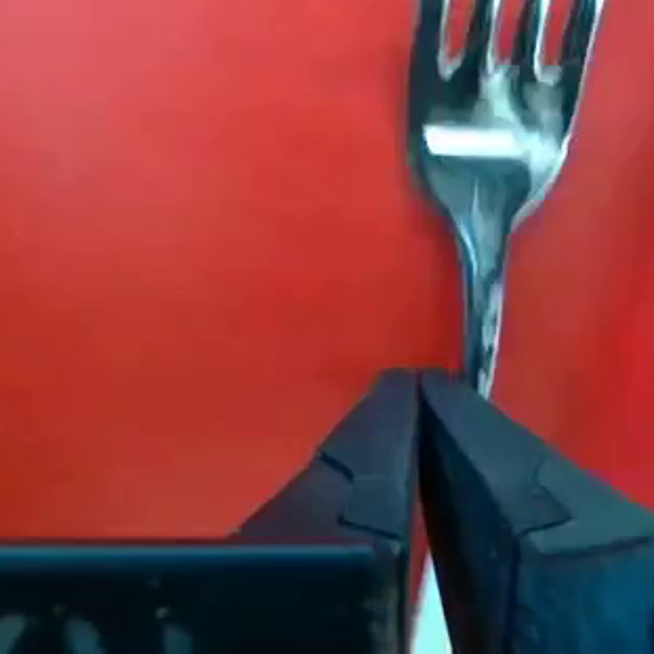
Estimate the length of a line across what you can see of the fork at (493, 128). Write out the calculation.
Physical span ≈ 2.4 cm
Edges: (409, 104), (566, 149)
Span in pixels = √((566 - 409)² + (149 - 104)²) = 163 px
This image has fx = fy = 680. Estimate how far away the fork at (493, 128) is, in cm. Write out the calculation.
Depth = focal length × physical span / span in pixels = 680 × 2.4 / 163 = 10.0 cm
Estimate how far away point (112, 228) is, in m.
0.10
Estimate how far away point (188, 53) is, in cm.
9.7
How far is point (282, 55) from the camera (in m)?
0.10
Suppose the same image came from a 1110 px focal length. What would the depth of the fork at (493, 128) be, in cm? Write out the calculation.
Depth = focal length × physical span / span in pixels = 1110 × 2.4 / 163 = 16.3 cm
